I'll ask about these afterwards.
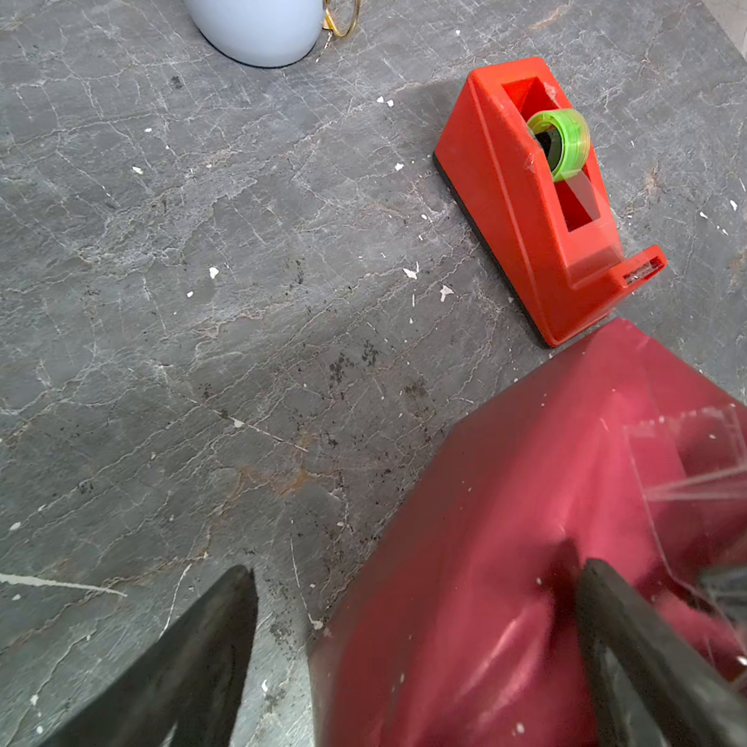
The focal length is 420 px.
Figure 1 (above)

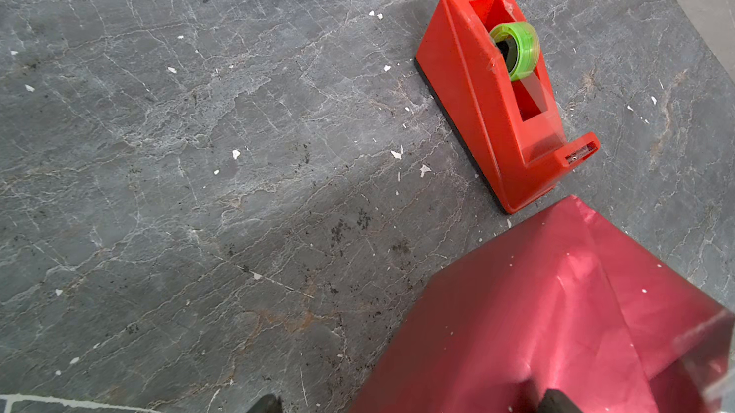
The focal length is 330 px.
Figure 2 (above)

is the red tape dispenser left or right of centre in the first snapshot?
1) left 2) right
2)
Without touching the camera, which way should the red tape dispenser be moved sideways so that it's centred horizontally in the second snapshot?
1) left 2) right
1)
